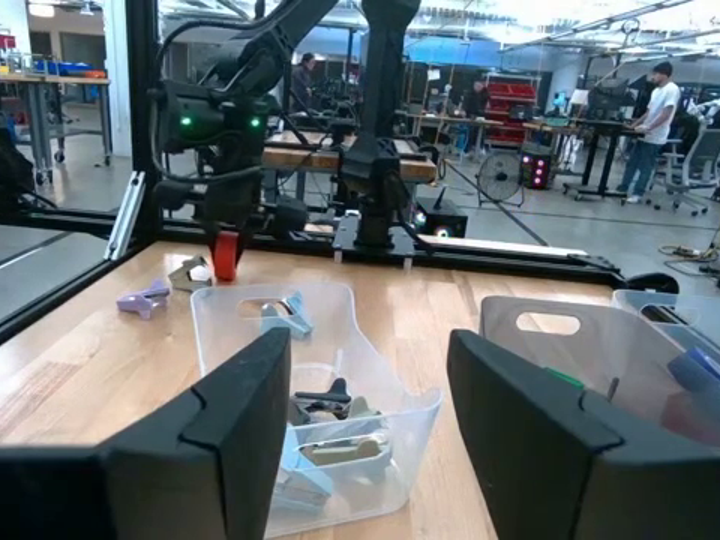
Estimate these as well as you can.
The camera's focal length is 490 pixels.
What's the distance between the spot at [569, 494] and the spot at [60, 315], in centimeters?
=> Approximately 55.6 centimeters
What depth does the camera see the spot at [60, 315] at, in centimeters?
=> Approximately 49.8 centimeters
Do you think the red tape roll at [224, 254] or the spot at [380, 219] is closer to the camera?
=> The red tape roll at [224, 254]
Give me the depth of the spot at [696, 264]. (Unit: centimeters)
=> Approximately 359.9 centimeters
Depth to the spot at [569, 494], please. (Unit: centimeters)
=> Approximately 6.4 centimeters
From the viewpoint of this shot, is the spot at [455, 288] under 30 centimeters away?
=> No
